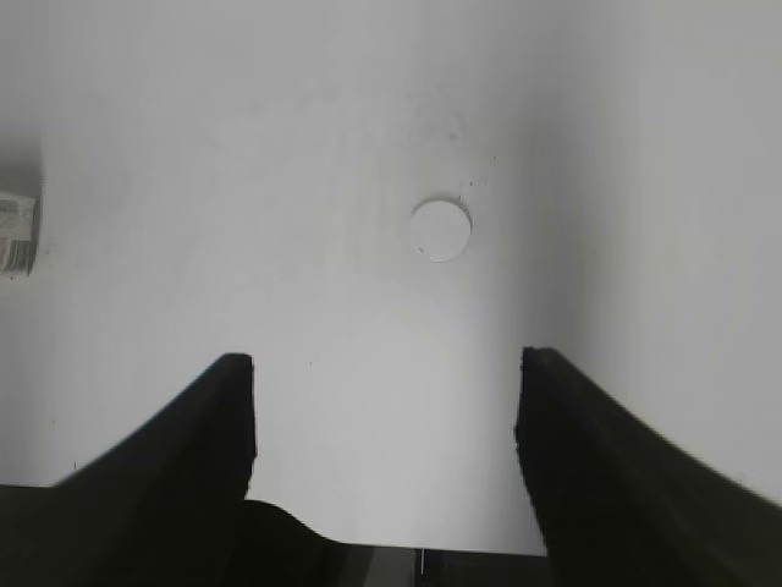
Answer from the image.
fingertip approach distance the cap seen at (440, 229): 25.2 cm.
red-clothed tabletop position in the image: Not found.
